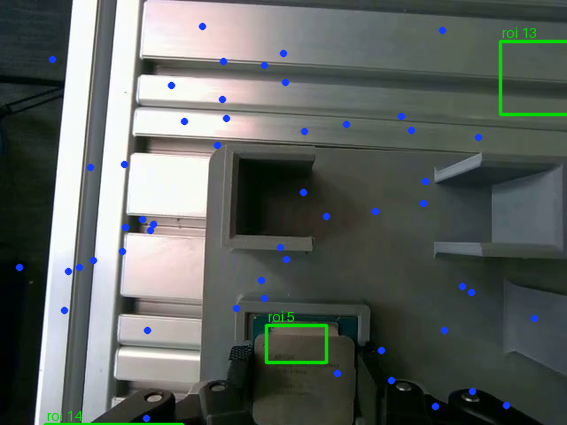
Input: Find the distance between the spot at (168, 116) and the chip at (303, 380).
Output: Roughly 5.5 in.
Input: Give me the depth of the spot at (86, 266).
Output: Roughly 6.9 in.
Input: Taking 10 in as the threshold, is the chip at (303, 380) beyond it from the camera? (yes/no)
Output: No.
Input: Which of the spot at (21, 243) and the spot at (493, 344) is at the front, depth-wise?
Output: The spot at (493, 344).
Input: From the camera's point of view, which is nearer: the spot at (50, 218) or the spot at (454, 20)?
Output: The spot at (454, 20).
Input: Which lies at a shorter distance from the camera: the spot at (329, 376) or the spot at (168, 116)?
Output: The spot at (329, 376).
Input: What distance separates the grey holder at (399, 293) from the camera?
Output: Roughly 6.4 in.
